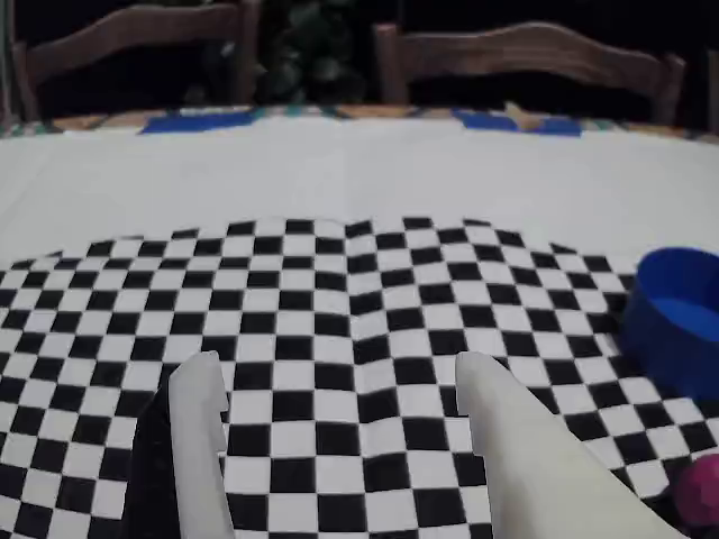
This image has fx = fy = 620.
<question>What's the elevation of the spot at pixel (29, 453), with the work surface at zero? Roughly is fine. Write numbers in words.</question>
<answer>zero centimetres</answer>
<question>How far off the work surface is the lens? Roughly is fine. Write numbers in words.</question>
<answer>twenty-two centimetres</answer>
